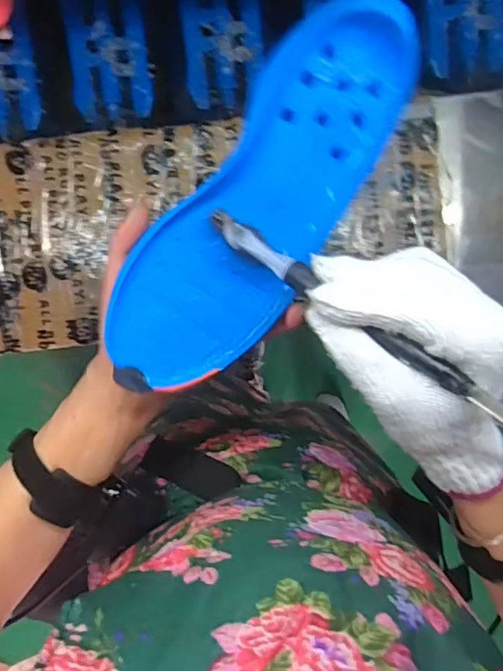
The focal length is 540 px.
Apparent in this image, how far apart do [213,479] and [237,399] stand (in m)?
0.31

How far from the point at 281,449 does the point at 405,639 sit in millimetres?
227

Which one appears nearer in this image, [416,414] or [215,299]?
[416,414]

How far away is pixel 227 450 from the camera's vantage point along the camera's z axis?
0.45m

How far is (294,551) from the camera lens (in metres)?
0.25

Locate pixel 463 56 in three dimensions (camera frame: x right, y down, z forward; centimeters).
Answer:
(25.3, -33.0, 67.0)

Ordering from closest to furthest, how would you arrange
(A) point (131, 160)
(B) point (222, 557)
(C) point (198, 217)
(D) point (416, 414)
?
(B) point (222, 557)
(D) point (416, 414)
(C) point (198, 217)
(A) point (131, 160)

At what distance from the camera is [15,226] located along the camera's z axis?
2.126 feet

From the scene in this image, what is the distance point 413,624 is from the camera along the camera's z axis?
21.9cm

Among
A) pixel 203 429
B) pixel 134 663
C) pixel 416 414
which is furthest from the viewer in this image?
pixel 203 429

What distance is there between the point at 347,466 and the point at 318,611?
23.1 centimetres

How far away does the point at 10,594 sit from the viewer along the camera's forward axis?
1.194ft

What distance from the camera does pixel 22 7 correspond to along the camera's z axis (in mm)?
660

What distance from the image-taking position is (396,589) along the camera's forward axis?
235 mm

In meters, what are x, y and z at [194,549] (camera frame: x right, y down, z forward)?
(-0.028, 0.105, 0.257)

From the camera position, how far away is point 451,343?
0.26 metres

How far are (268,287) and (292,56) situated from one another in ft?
0.41

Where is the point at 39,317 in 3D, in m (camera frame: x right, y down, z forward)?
(-0.261, -0.021, 0.663)

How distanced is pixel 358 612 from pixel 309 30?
28.4cm

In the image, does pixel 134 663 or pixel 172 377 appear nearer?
pixel 134 663

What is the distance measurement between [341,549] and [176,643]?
0.307 ft

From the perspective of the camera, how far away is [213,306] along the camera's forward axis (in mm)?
337

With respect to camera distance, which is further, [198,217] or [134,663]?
[198,217]
